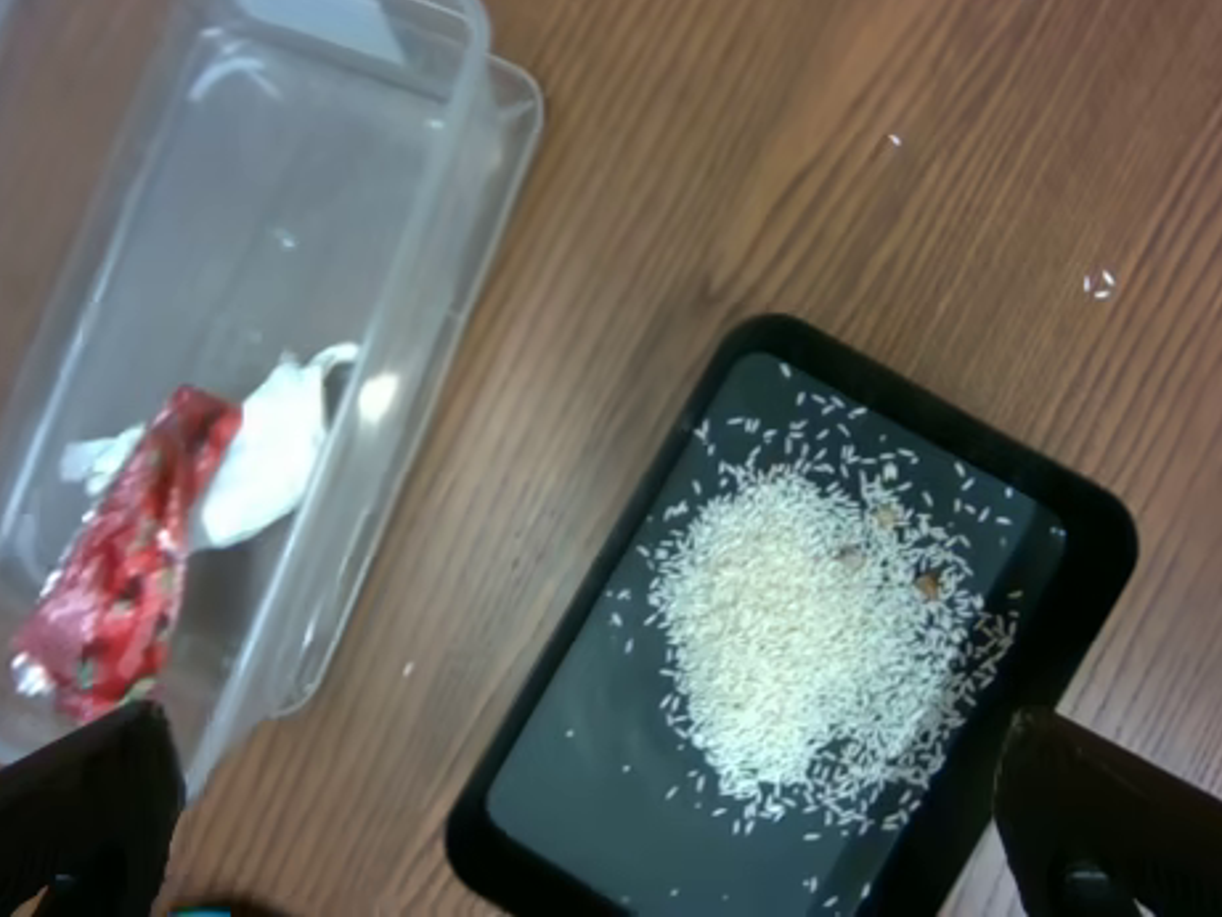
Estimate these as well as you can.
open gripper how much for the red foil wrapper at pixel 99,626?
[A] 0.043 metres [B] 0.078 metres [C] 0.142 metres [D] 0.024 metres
A

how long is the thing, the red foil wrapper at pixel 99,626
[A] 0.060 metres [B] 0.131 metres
B

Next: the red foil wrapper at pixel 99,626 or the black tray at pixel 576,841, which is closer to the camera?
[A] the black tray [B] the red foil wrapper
B

